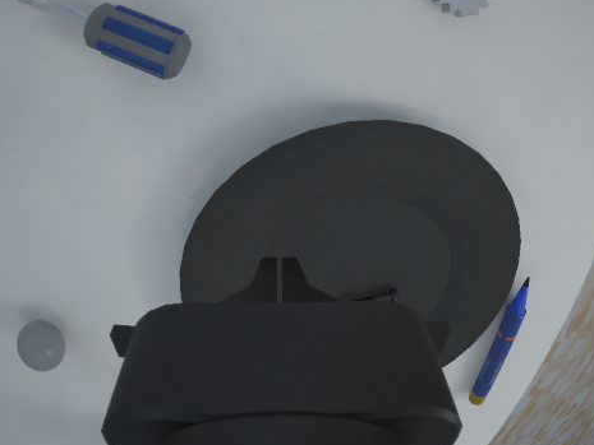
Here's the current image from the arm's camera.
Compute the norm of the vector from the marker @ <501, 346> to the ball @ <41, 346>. About 34.5 centimeters apart.
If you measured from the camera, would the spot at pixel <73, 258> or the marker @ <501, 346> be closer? It looks like the spot at pixel <73, 258> is nearer.
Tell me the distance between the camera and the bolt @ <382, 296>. That's 24.4 centimeters.
